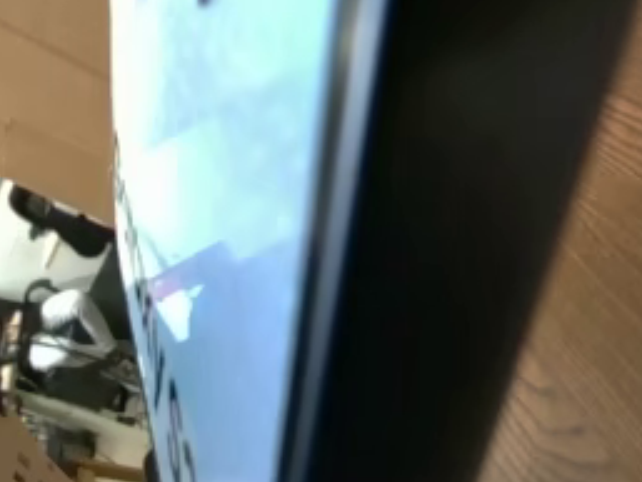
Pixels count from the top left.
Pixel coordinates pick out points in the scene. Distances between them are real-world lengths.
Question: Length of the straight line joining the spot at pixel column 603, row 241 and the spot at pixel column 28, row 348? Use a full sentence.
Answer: Measured in 3D, the distance from the spot at pixel column 603, row 241 to the spot at pixel column 28, row 348 is 335.3cm.

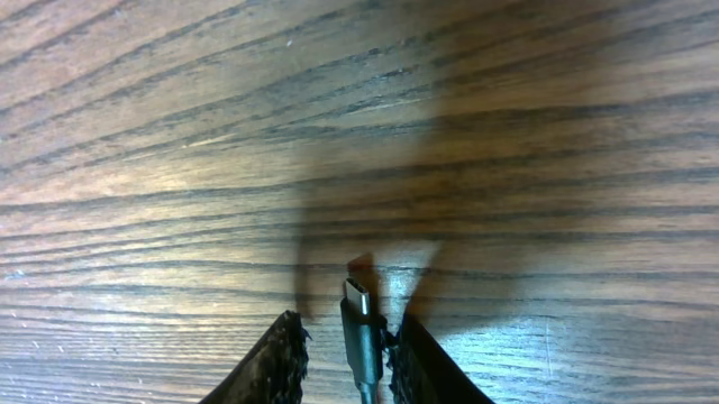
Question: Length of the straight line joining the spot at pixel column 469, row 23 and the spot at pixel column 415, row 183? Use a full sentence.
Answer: Measured in 3D, the distance from the spot at pixel column 469, row 23 to the spot at pixel column 415, row 183 is 3.2cm.

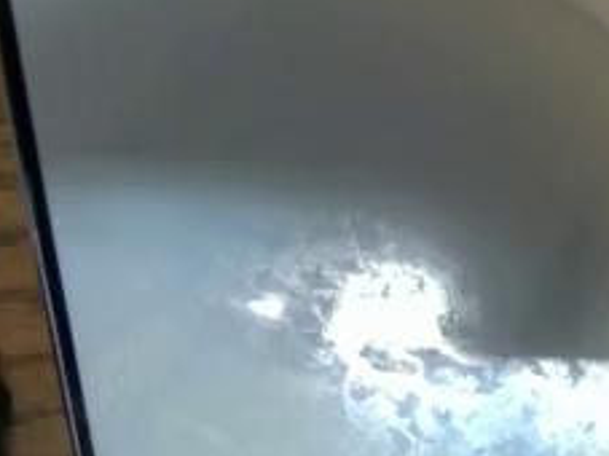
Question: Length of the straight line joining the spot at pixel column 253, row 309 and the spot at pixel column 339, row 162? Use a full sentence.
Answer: Measured in 3D, the distance from the spot at pixel column 253, row 309 to the spot at pixel column 339, row 162 is 1.7cm.

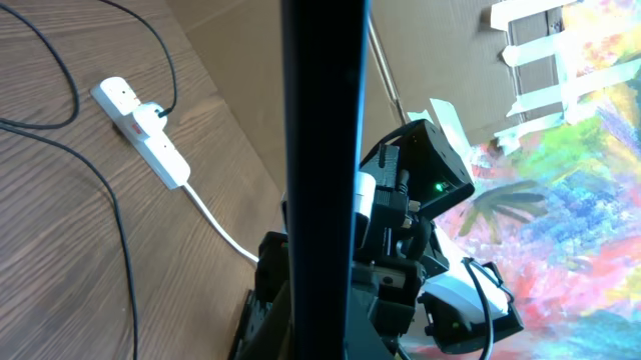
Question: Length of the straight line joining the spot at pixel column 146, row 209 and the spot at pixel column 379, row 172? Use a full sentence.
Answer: Measured in 3D, the distance from the spot at pixel column 146, row 209 to the spot at pixel column 379, row 172 is 47.2cm.

